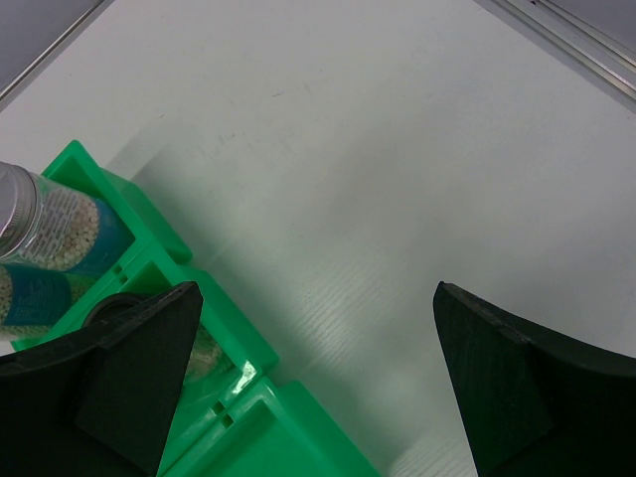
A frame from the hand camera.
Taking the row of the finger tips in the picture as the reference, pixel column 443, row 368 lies below it.
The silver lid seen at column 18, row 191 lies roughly 18.6 centimetres from the fingertips.
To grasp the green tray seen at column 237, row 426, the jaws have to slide left.
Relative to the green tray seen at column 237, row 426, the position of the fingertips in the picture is higher.
